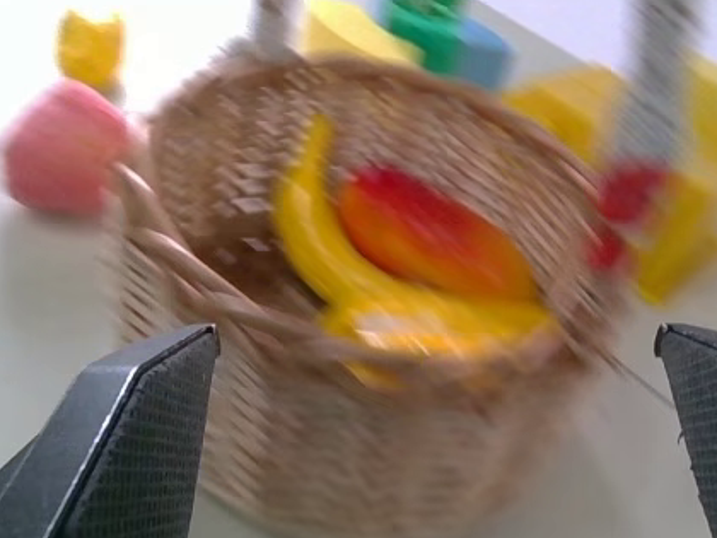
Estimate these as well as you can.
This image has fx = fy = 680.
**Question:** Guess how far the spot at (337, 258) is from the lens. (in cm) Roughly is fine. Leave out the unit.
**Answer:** 29

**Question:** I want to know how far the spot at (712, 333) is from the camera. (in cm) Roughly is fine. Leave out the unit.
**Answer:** 9

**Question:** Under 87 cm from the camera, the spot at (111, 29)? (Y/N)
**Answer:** Y

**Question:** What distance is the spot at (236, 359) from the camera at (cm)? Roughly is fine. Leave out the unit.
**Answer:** 18

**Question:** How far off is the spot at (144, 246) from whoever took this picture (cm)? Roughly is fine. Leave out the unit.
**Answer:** 19

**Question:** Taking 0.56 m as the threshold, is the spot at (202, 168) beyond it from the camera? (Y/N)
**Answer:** N

